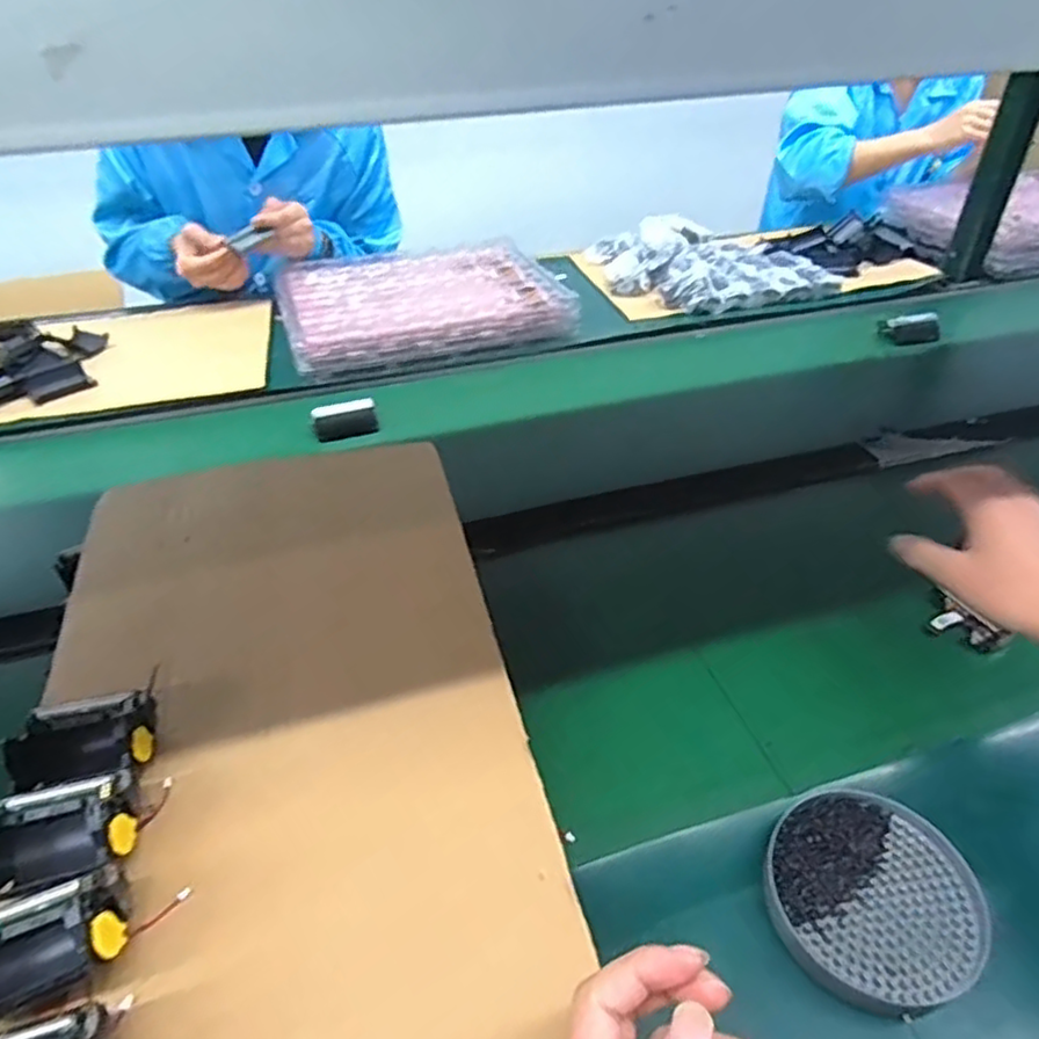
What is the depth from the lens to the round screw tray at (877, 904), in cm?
42.5
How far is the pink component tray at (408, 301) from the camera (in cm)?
105.7
